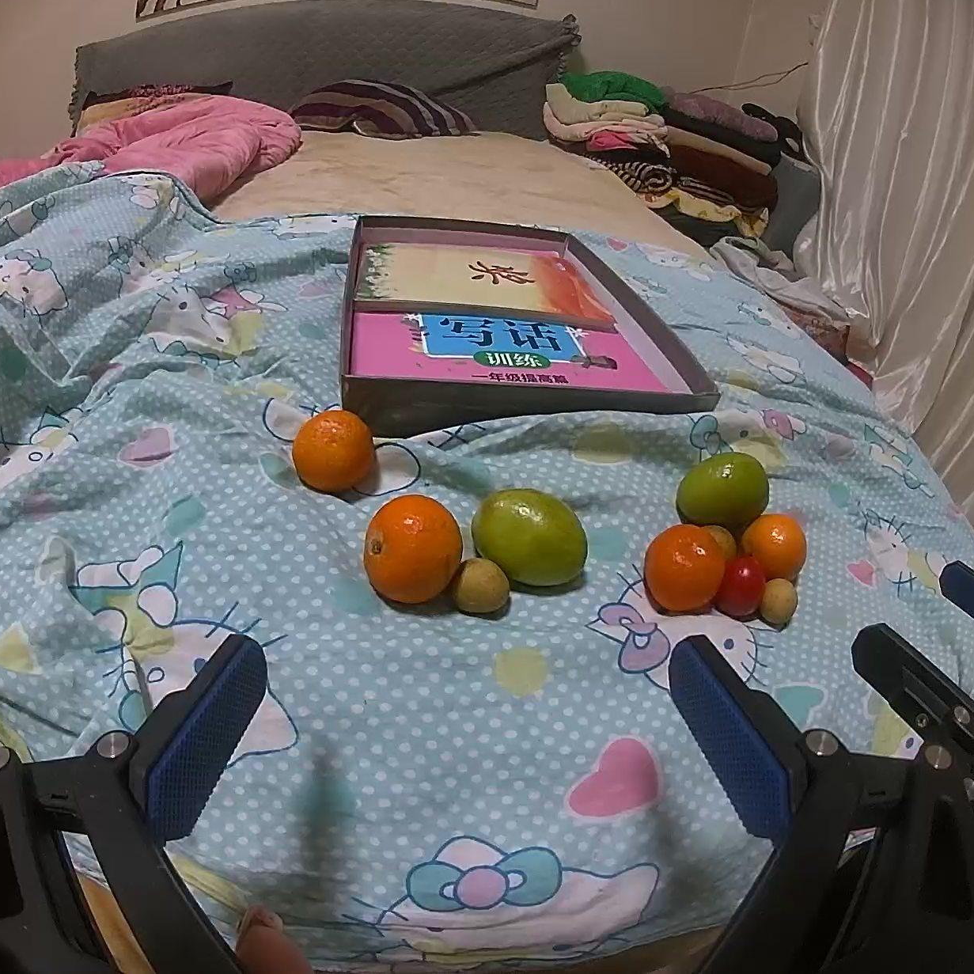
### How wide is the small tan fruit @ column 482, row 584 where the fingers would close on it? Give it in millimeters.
Maybe 23 mm.

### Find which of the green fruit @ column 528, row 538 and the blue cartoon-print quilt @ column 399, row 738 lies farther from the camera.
I'd go with the green fruit.

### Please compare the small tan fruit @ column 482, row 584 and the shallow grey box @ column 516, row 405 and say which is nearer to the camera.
The small tan fruit is the nearer one.

